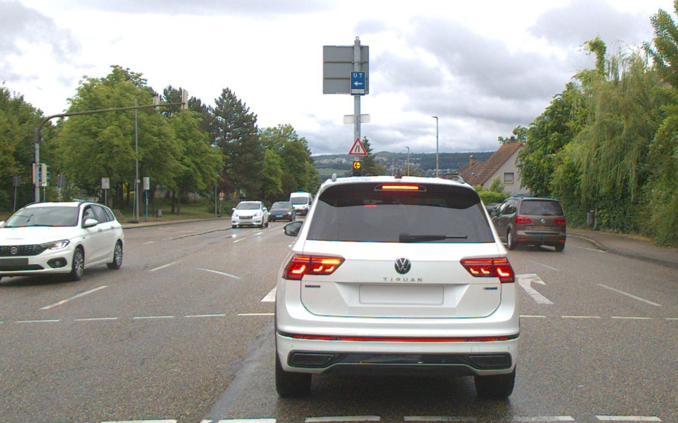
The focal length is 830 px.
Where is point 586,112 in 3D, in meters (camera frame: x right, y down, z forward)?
(12.24, -4.64, 40.10)

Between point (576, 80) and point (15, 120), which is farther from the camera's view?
point (15, 120)

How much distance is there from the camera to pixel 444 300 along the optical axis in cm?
556

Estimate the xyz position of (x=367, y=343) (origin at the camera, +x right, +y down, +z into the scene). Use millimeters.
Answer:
(189, 833, 5495)

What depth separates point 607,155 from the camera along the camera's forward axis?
32.6 metres

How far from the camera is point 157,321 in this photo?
1055cm

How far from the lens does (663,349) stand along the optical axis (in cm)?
845

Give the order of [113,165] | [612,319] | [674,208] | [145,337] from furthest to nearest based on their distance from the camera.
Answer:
[113,165] → [674,208] → [612,319] → [145,337]

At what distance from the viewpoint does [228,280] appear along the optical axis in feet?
51.1

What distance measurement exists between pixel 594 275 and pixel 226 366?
36.3 ft

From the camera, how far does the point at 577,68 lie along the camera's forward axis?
40156 mm

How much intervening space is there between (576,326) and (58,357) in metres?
5.81

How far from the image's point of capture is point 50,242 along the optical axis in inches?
635

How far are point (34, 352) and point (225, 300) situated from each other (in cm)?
406

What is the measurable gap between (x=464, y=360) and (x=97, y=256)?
43.3ft

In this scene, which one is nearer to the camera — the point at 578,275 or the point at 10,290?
the point at 10,290

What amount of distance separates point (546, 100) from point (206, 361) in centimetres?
4366

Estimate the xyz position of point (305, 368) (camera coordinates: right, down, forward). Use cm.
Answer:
(-22, 99, 552)

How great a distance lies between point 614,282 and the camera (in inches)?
613

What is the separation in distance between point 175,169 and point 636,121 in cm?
4461

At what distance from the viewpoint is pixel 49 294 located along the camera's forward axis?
14171 mm

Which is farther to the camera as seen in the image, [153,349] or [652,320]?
[652,320]

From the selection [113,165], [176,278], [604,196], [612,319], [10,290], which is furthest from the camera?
[113,165]
